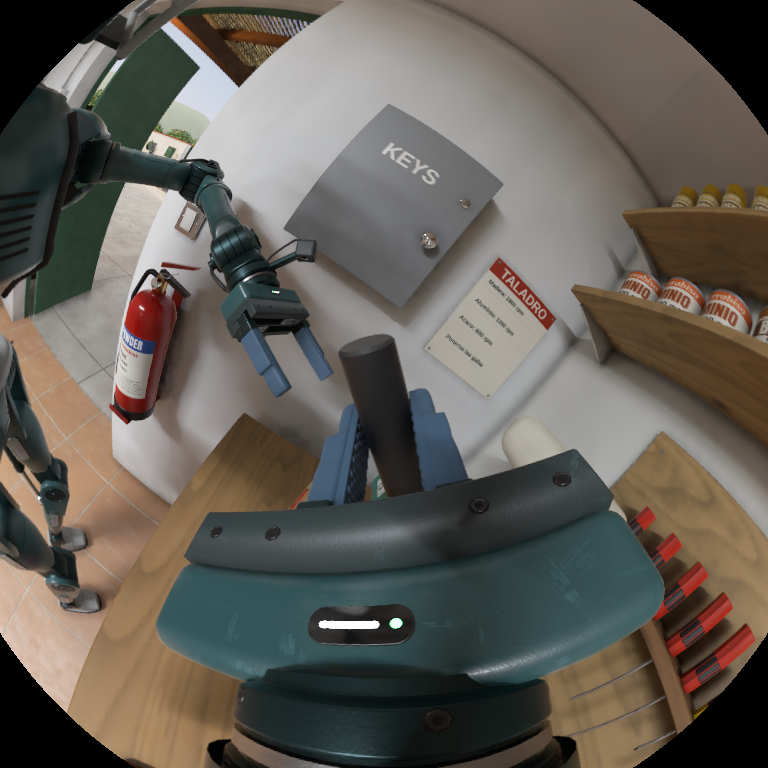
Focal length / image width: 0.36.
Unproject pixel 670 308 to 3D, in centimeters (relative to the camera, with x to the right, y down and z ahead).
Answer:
(41.0, -10.8, 23.0)

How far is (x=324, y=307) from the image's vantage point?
627 mm

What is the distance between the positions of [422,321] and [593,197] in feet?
2.078

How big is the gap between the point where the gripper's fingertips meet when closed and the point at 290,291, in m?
0.270

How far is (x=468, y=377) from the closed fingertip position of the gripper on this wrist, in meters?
0.583

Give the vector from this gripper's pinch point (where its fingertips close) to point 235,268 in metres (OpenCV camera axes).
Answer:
(-0.185, -0.157, 0.133)

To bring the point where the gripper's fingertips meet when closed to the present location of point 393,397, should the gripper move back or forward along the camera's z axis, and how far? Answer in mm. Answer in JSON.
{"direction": "back", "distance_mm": 33}

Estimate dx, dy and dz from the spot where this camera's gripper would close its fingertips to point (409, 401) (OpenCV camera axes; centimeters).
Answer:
(0.9, -0.7, -2.1)

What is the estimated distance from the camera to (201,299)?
23.88 inches

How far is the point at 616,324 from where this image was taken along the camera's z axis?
0.406 m

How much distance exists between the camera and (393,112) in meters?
0.366

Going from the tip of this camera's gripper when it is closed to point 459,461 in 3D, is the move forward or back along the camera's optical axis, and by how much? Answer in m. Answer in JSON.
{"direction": "back", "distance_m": 0.066}

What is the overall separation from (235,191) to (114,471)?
132.8 centimetres

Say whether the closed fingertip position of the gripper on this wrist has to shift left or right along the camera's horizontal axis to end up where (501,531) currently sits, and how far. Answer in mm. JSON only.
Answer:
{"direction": "right", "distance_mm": 20}

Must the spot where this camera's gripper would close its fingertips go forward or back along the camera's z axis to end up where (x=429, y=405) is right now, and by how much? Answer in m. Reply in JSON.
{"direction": "back", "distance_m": 0.025}

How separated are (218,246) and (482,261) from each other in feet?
1.802

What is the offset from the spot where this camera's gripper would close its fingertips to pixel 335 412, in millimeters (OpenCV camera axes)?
(-135, 62, 588)

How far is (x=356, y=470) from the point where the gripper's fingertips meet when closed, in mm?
52

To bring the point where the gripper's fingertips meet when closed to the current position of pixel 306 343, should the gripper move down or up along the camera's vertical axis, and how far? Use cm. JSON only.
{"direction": "up", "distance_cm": 7.0}

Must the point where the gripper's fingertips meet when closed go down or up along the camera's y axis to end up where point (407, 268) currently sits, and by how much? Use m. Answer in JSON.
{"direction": "up", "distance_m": 0.241}
